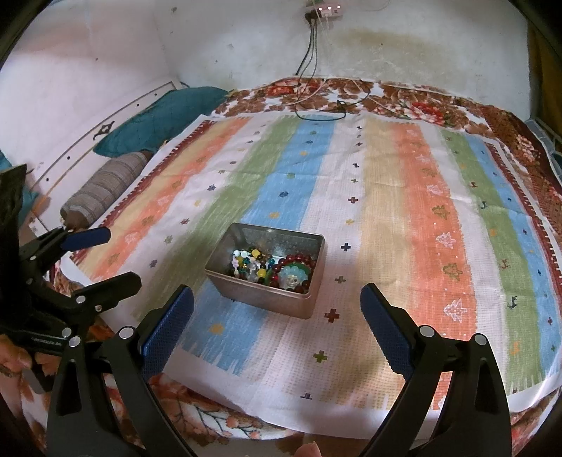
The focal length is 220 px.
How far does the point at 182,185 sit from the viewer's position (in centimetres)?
54.3

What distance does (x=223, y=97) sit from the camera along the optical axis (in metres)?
0.969

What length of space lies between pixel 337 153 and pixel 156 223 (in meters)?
0.482

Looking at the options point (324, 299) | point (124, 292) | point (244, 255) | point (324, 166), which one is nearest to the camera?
point (124, 292)

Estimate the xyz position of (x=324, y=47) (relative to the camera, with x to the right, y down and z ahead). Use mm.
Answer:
(207, -848, 727)

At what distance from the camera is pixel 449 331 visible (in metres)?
0.205

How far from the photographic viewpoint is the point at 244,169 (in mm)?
539

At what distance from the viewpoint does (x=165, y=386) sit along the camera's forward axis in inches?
7.66

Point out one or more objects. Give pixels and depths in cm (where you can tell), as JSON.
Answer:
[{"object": "dark red bead bracelet", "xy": [294, 262]}, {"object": "floral bedspread", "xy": [404, 94], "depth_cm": 67.7}]

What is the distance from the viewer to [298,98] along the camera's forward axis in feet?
2.725

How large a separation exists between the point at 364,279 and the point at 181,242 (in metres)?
0.335

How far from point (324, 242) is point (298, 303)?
8.5 cm

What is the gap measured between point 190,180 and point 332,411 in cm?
59.1

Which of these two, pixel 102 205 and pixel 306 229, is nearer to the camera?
pixel 306 229

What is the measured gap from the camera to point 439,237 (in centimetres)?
30.9

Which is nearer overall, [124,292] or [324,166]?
[124,292]

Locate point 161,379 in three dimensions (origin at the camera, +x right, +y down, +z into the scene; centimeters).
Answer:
(-15.7, 19.7, 20.1)

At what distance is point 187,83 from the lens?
1.062m
